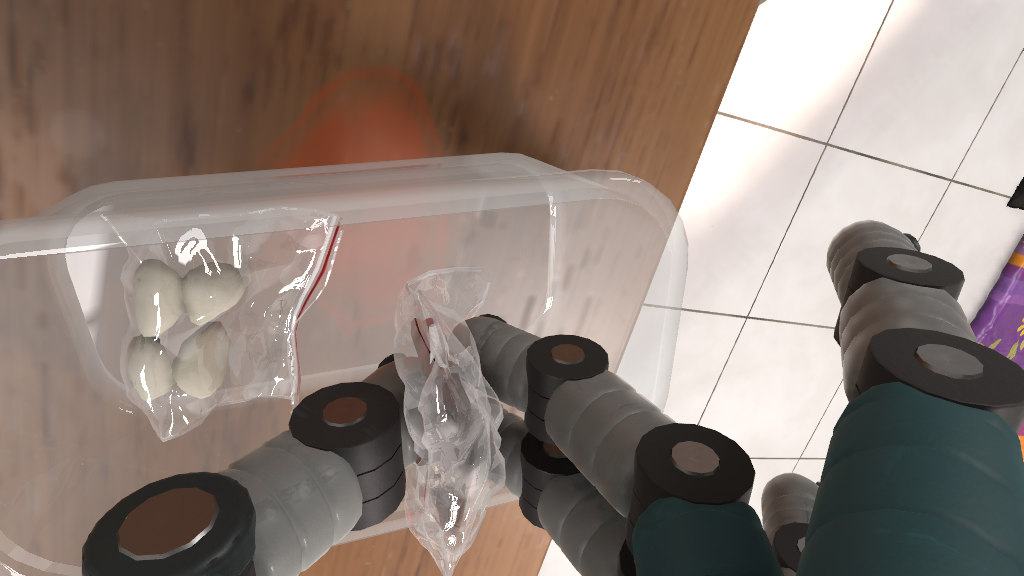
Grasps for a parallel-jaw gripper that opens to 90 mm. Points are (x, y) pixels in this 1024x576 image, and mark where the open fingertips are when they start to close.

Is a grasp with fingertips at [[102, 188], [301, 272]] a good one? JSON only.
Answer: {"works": false, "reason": "blocked"}

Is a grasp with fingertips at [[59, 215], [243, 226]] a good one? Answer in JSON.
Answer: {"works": false, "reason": "blocked"}

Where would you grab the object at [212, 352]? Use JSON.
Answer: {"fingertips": [[90, 293], [285, 304]]}

